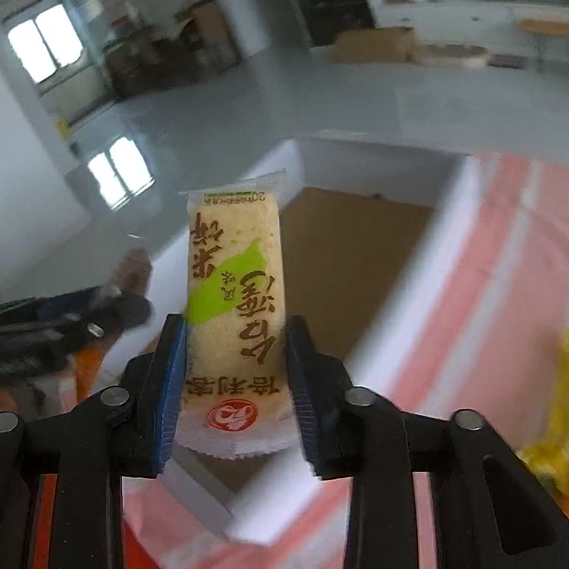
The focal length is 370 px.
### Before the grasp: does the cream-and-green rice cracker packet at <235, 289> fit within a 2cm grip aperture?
no

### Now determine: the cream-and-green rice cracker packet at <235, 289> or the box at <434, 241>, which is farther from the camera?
the box

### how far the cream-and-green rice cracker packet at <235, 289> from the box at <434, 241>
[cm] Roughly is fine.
around 28cm

